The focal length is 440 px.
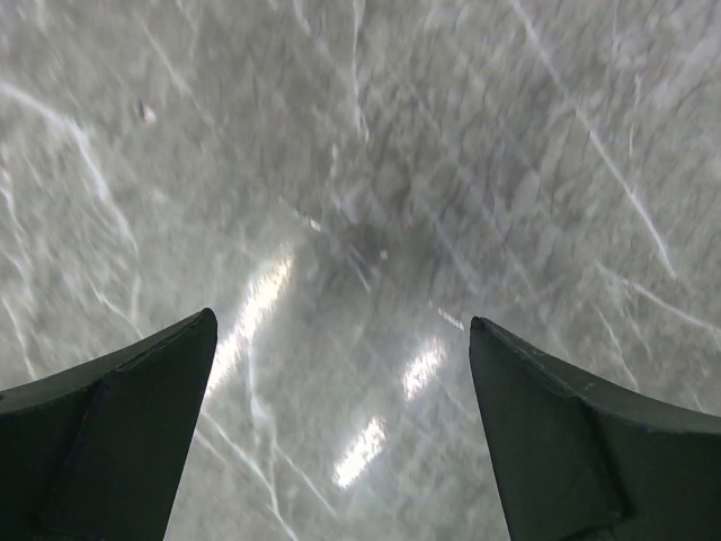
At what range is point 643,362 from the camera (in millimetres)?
265

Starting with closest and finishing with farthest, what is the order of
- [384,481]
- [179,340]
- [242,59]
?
[179,340] → [242,59] → [384,481]

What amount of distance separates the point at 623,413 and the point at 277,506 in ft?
0.83

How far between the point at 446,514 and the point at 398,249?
169mm

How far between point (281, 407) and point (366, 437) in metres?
0.06

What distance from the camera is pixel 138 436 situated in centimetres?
9.8

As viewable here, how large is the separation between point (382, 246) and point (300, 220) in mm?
50

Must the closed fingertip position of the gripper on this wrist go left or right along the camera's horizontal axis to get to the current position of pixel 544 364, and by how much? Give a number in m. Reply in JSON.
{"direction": "right", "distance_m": 0.048}

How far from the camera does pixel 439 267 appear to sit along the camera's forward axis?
0.854ft

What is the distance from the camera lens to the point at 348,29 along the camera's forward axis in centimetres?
24.9

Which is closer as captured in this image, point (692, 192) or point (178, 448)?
point (178, 448)

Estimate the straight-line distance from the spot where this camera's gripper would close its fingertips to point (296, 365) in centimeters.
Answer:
12.7

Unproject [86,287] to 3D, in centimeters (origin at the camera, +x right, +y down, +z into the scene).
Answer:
(-16.4, 0.9, 26.2)

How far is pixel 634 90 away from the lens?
251 millimetres

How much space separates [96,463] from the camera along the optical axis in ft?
0.27

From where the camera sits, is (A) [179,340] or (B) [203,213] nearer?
(A) [179,340]

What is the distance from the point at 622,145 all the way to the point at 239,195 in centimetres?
22.5

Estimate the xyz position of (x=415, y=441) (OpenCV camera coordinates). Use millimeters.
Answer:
(34, 103, 270)

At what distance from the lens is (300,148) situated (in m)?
0.26

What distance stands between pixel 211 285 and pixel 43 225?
106mm

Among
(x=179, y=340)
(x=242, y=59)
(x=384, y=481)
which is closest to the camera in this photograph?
(x=179, y=340)

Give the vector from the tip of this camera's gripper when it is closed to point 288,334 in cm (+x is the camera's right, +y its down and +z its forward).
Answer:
(-3.6, 1.9, 11.5)

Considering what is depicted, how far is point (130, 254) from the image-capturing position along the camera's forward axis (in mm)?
260

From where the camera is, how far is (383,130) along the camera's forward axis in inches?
9.98

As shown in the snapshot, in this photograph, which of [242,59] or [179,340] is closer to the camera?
[179,340]

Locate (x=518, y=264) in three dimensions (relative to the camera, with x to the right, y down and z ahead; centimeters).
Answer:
(9.4, -0.5, 26.0)

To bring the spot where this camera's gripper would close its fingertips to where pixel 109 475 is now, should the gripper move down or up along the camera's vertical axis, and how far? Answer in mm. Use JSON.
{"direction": "down", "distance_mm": 23}
